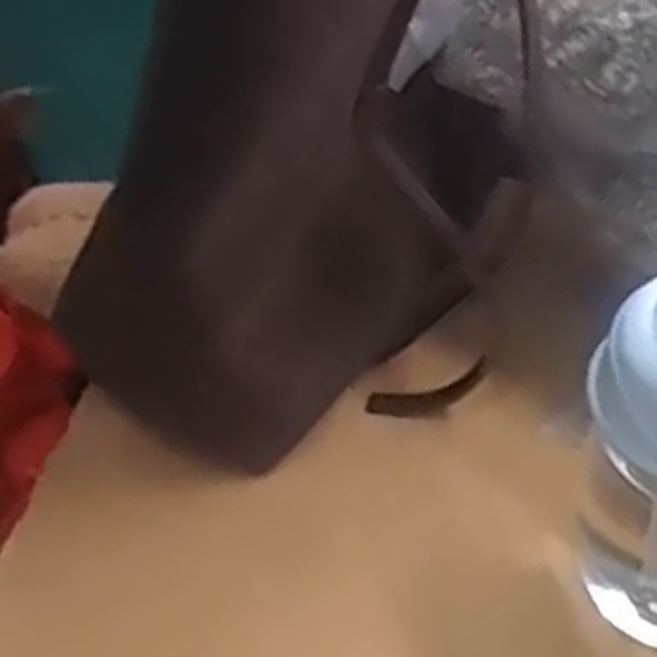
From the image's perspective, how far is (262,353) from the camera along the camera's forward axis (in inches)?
18.27

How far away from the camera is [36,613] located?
0.48 m

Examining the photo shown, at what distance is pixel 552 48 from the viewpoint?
0.48 m

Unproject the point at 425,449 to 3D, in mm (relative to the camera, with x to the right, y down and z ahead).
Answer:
(40, 50, 519)

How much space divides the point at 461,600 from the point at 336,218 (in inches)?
5.75

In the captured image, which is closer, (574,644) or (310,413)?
(574,644)

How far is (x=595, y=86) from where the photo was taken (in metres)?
0.46

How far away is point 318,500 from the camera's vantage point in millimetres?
498

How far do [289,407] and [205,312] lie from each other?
0.250 feet

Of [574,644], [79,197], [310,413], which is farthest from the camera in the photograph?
[79,197]

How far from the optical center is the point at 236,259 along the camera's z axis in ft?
1.36

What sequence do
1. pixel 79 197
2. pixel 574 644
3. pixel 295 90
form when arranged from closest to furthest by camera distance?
pixel 295 90, pixel 574 644, pixel 79 197

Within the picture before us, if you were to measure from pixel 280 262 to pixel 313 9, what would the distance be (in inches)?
4.37

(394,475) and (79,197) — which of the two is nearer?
(394,475)

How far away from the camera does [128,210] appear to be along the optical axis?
16.62 inches

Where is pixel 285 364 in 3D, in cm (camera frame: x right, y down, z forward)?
(-1.6, 1.3, 47.7)

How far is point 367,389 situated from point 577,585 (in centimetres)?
12.3

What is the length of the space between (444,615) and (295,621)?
54 mm

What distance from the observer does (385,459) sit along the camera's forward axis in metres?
0.52

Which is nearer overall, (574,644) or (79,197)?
(574,644)

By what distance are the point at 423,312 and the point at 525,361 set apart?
0.05 m

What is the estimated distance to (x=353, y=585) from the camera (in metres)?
0.47

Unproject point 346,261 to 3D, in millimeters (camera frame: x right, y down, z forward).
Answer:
(7, -25, 471)
